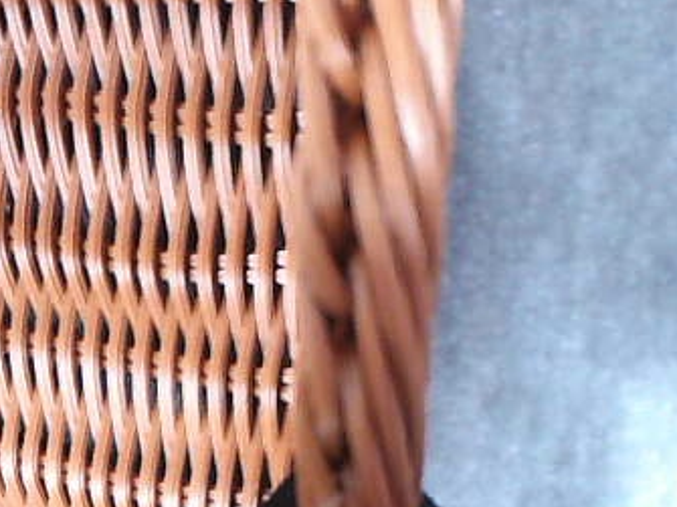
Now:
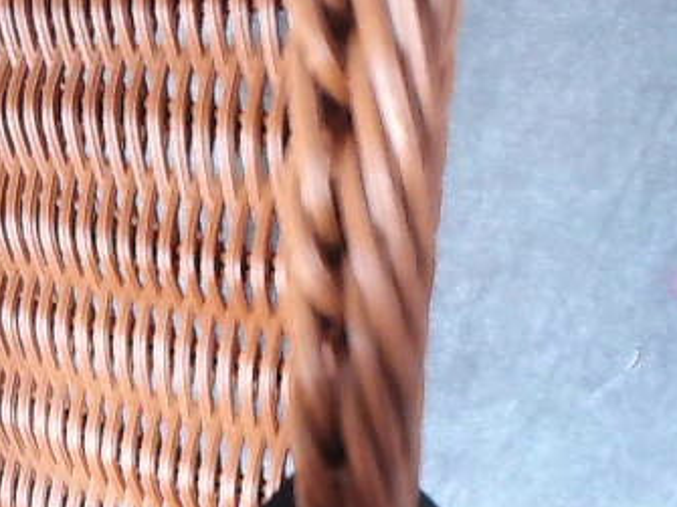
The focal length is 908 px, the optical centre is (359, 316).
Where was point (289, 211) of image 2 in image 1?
moved
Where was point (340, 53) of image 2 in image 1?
moved
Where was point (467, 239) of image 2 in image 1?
out of view
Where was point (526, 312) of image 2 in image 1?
out of view
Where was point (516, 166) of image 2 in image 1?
out of view
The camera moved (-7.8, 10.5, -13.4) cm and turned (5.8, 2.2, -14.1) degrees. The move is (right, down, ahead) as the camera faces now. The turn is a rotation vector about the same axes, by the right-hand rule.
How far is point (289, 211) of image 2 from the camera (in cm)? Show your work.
Match in image 1: it moved, so can't triangulate
Depth by eye: about 9.4 cm
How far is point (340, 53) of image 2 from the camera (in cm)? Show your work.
Match in image 1: it moved, so can't triangulate
Depth by eye: about 9.0 cm
